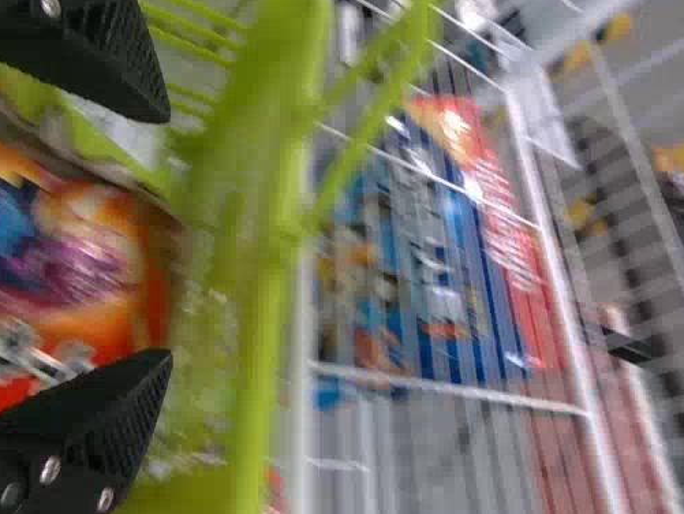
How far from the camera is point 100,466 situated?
129 millimetres

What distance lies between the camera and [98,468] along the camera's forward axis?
0.13 m

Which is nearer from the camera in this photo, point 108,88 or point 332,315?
point 108,88

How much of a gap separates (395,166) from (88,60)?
0.36 metres

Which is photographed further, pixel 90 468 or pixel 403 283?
pixel 403 283

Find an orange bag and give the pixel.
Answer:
(38, 272)

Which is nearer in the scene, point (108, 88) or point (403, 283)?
point (108, 88)

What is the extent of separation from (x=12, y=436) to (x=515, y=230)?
0.42 meters

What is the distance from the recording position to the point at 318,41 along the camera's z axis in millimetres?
320

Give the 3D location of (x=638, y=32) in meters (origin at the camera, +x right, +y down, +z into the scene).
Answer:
(1.027, -0.782, 1.765)

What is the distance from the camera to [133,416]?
143 millimetres

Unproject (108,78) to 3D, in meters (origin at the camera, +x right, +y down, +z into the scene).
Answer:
(-0.060, -0.046, 0.139)

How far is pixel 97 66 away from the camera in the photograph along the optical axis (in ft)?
0.43

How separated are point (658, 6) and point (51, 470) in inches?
85.02

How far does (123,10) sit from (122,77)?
0.02 m

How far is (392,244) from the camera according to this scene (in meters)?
0.45

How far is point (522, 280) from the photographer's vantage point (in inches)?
17.51

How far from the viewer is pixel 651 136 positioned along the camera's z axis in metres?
1.61
